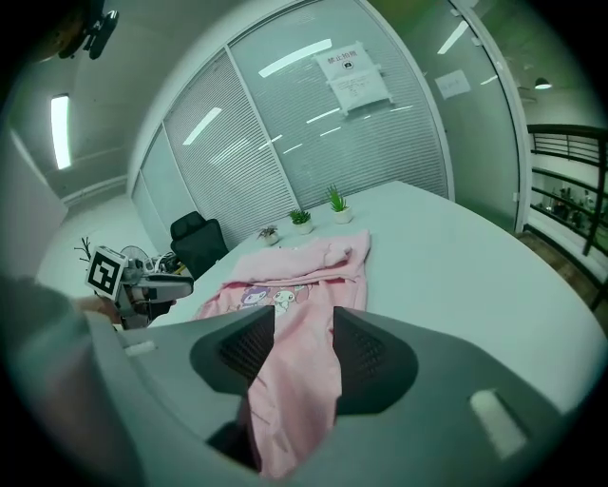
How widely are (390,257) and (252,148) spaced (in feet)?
3.75

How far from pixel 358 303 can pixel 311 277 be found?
106 millimetres

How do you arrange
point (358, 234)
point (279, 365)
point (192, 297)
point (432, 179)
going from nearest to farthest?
point (279, 365) → point (358, 234) → point (192, 297) → point (432, 179)

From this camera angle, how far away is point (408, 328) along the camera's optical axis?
0.168 feet

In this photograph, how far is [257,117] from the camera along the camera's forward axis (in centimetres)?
81.3

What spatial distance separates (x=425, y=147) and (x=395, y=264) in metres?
0.97

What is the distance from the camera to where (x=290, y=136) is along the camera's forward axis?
0.85 m

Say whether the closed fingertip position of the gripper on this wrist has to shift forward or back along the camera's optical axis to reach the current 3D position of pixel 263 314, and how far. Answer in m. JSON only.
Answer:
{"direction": "back", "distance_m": 0.028}

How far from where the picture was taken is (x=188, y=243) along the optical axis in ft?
3.71

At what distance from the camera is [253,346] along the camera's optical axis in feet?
0.22

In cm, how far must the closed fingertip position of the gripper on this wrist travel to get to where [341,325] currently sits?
4.0

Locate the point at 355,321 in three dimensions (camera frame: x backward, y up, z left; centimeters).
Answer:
(-6.8, -4.5, -2.7)

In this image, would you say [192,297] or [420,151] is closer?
[192,297]

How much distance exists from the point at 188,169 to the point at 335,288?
1.76m

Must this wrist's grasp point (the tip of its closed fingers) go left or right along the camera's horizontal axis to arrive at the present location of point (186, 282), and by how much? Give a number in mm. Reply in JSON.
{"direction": "left", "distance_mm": 209}

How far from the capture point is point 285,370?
12.1 cm

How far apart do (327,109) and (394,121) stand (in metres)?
0.42

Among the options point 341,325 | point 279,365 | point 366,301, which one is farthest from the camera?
point 366,301

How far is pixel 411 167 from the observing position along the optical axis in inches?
29.22

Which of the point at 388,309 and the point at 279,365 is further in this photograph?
the point at 388,309

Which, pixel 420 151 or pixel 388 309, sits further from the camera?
pixel 420 151

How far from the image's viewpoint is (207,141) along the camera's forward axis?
3.219 ft

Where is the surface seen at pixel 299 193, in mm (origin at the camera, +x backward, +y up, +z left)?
(-1026, 329, 36)

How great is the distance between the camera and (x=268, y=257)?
0.36 meters

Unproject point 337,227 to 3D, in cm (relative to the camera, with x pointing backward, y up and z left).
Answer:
(-46.5, 3.5, -10.9)

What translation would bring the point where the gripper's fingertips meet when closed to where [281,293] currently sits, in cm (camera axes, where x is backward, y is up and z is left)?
(-16.7, -5.6, 3.9)

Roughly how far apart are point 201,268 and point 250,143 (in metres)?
1.18
